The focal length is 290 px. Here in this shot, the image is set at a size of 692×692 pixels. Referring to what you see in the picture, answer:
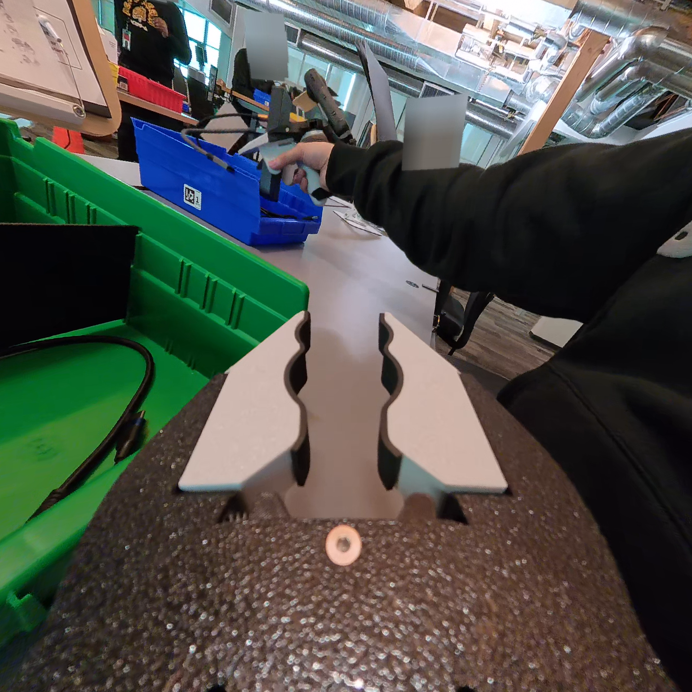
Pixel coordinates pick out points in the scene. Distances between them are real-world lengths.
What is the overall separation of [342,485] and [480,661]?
0.161 meters

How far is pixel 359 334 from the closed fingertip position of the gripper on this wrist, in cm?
22.8

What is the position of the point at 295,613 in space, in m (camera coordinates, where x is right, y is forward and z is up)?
(-0.007, 0.043, -0.039)

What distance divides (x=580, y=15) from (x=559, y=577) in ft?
13.915

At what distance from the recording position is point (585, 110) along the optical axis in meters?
3.627

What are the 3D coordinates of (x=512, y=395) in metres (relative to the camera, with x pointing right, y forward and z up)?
(0.180, 0.313, -0.053)

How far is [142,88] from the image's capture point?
169.6 cm

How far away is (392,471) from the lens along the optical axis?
74 millimetres

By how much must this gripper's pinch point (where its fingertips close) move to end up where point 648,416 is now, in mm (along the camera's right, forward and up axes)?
(197, 37, -61)

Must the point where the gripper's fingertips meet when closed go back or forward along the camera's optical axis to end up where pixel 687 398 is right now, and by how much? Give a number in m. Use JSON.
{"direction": "forward", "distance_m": 0.026}

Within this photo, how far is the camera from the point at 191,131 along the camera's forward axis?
62.9 centimetres

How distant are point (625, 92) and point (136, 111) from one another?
4463 millimetres

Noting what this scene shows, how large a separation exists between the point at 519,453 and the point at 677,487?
0.579 feet

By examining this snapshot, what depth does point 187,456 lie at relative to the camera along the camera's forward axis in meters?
0.069

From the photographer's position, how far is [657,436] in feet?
0.593

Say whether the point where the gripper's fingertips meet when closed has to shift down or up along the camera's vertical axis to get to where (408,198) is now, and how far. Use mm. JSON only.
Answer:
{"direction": "up", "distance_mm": 191}

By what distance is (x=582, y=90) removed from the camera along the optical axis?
3.056 meters

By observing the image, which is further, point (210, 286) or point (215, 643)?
point (210, 286)

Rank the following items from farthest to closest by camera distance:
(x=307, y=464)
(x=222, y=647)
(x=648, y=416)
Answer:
1. (x=648, y=416)
2. (x=307, y=464)
3. (x=222, y=647)

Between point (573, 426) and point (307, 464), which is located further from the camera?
point (573, 426)

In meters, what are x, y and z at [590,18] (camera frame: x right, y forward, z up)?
(2.083, 2.477, 2.793)

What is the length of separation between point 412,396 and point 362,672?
0.191 feet

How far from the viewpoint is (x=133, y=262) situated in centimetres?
21.3

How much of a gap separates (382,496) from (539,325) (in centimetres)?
441.4

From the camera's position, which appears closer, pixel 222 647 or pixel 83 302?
pixel 222 647

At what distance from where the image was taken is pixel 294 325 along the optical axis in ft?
0.392

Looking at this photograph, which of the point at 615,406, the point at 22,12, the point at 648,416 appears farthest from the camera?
the point at 22,12
